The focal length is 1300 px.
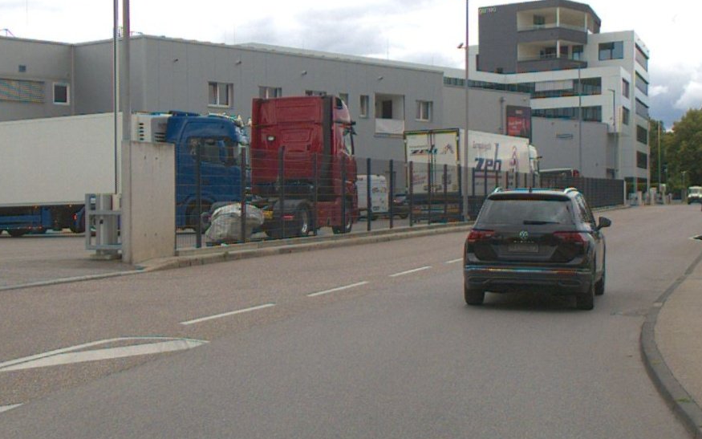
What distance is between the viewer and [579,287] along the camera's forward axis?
17264mm

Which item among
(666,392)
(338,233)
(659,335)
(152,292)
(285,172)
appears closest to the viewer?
(666,392)

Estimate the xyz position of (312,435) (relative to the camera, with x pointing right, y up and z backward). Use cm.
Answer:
(-24, -130, -820)

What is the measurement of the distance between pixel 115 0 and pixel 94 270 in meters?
5.12

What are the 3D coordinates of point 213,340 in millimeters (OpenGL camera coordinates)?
(-1450, -1216, -13654)

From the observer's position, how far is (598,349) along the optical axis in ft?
42.7

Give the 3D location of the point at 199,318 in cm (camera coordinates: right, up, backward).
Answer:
(-185, -115, -1577)

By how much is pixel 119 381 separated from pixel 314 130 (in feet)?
89.3

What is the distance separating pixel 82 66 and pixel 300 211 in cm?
4343

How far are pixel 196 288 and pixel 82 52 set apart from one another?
5574cm

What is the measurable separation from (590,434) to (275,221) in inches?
1025

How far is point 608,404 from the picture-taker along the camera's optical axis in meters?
9.65

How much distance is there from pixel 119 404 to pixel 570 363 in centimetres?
452

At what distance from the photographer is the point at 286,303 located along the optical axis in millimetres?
17942

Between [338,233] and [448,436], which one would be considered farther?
[338,233]

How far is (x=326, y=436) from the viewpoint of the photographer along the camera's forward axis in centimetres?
811

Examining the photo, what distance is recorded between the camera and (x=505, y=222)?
57.2 ft

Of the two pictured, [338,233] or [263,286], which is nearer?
[263,286]

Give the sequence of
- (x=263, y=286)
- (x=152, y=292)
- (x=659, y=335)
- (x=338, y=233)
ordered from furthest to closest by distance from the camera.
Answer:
(x=338, y=233)
(x=263, y=286)
(x=152, y=292)
(x=659, y=335)

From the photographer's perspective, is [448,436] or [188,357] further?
[188,357]

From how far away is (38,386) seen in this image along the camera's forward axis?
33.4 ft

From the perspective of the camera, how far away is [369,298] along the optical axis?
19.1 m

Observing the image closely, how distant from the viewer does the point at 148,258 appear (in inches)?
968
